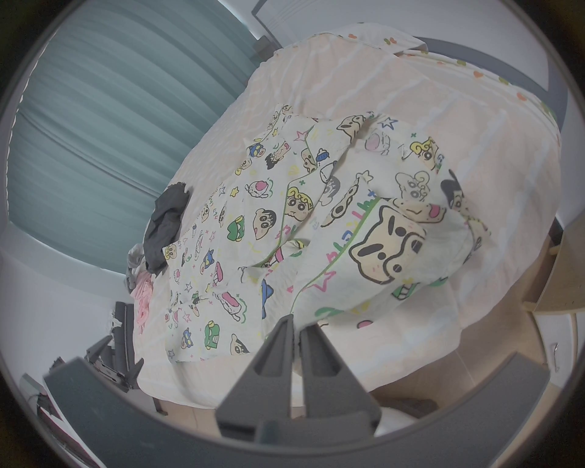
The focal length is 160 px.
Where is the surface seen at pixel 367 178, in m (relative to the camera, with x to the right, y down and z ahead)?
(0.085, -0.063, 0.163)

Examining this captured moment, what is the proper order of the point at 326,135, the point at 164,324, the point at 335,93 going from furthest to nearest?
the point at 164,324 → the point at 335,93 → the point at 326,135

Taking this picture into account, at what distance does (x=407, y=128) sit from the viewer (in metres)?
0.145

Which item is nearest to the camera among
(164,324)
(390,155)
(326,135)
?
(390,155)

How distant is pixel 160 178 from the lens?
1240mm

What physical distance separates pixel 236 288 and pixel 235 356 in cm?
10.0

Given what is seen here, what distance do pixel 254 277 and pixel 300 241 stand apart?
7.4 centimetres

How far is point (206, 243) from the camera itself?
324 mm

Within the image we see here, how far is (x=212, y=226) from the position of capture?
32.8 centimetres

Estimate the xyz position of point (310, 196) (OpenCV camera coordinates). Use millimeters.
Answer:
(23, -46, 192)

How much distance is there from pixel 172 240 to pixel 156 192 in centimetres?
140.6

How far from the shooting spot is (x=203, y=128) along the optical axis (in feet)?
3.771

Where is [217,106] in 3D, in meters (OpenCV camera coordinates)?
(-0.661, -1.119, 1.068)

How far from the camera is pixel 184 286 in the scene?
1.031 feet

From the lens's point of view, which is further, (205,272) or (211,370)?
(205,272)

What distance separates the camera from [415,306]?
0.101 metres

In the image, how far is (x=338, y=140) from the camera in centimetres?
17.7

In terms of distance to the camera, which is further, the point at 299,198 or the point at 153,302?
the point at 153,302

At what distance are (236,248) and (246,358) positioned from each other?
0.162 m

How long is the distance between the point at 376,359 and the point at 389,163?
199mm

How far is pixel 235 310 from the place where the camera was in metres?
0.190

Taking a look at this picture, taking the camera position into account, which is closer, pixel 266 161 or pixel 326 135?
pixel 326 135

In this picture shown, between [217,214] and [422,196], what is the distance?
0.361 metres
